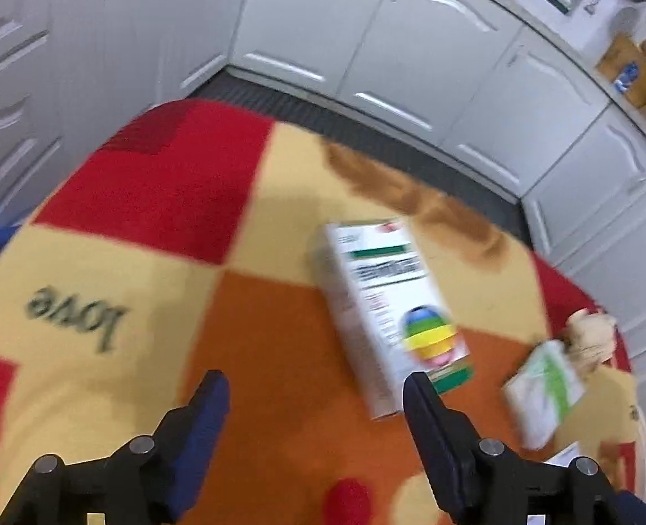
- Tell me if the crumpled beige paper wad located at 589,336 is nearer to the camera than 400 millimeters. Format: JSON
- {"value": true}
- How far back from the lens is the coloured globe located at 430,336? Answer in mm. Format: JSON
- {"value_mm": 168}
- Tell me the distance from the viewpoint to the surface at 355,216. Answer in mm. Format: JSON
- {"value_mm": 239}
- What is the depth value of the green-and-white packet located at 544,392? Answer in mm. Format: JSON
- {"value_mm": 185}
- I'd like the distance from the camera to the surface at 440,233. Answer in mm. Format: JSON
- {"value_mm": 260}
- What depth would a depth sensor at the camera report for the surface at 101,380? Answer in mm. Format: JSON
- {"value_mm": 129}
